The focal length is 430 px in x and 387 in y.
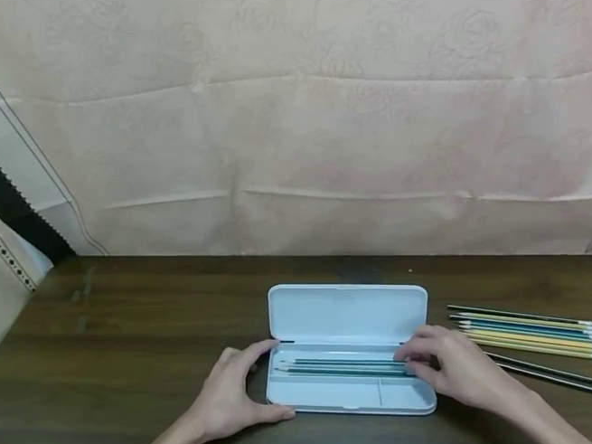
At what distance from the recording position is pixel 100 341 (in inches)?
24.21

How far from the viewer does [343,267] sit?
71.4 cm

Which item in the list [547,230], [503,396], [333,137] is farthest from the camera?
[547,230]

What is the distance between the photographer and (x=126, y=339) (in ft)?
2.016

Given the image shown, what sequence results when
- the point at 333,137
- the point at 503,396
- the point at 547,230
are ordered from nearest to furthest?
the point at 503,396
the point at 333,137
the point at 547,230

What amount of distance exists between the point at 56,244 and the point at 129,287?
0.162m

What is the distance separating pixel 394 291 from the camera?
1.822ft

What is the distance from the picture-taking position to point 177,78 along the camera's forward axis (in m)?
0.475

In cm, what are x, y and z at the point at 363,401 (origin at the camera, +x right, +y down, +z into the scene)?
(8.0, 23.5, 52.9)

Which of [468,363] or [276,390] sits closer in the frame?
[468,363]

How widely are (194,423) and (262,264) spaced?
318 mm

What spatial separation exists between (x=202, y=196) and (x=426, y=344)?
365 millimetres

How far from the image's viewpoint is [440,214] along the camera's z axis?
632 millimetres

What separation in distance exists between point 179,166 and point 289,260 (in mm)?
271

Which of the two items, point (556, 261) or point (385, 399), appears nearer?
point (385, 399)

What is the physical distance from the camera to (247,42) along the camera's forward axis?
17.84 inches

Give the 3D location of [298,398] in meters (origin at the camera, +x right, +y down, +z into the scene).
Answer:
(0.002, 0.233, 0.530)

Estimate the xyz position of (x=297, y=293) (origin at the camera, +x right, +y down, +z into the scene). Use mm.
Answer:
(2, 101, 565)

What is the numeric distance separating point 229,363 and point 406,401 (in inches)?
8.52

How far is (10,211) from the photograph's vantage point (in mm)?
622

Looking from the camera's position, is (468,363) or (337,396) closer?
(468,363)

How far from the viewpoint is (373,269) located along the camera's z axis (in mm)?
707

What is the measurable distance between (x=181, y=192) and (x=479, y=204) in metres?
0.424
